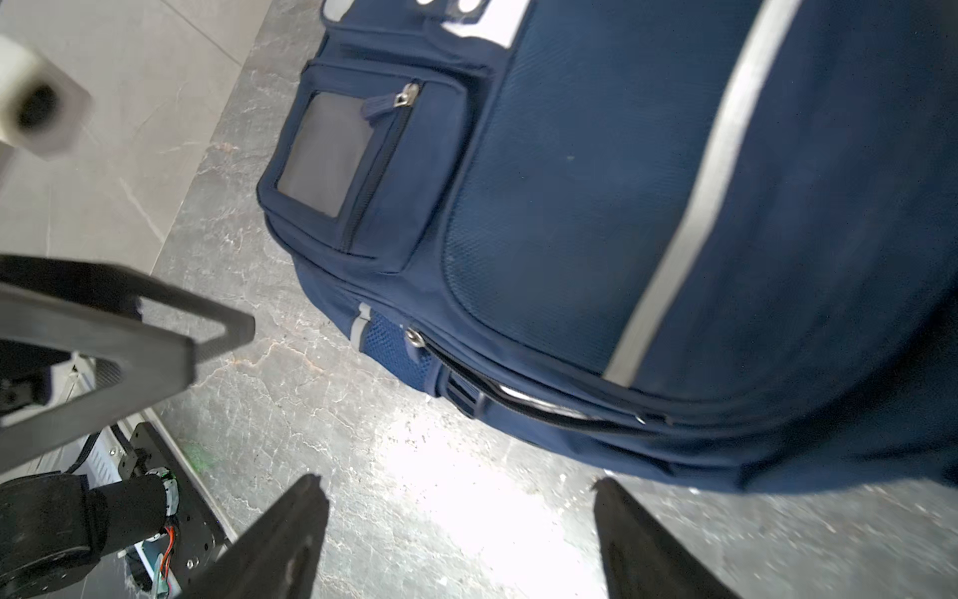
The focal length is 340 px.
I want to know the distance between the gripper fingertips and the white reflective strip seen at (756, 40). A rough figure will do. 20 cm.
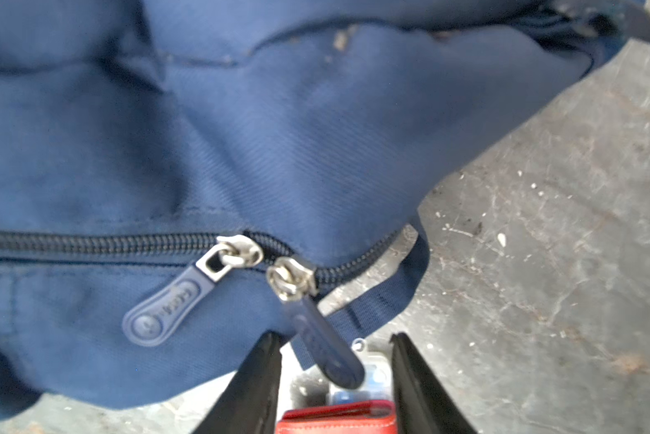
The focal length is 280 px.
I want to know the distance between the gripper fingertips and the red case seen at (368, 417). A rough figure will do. 11 cm.
